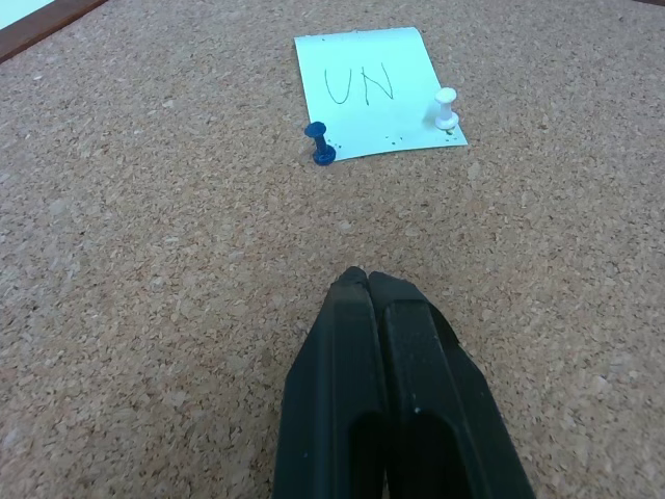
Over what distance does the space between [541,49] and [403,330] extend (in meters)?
0.158

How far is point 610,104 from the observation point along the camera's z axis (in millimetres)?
149

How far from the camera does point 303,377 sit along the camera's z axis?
0.065m

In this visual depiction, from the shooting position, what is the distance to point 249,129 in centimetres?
14.2

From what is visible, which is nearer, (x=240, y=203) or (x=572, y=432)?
(x=572, y=432)

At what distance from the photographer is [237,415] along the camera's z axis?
9.1 centimetres

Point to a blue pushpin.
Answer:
[323,147]

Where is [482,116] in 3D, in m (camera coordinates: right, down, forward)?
(0.053, -0.048, 0.145)

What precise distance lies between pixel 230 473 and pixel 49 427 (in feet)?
0.139

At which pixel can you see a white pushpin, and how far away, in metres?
[446, 107], 0.133 metres

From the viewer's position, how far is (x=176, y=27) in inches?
7.03

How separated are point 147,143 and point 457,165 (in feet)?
0.340

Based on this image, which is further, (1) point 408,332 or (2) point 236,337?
(2) point 236,337

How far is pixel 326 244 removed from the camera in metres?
0.115

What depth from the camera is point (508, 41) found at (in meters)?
0.172

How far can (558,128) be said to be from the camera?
0.142 metres

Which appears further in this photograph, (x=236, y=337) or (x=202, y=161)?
(x=202, y=161)

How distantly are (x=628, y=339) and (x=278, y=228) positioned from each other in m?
0.095

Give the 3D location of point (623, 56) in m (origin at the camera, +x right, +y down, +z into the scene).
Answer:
(0.119, -0.079, 0.165)
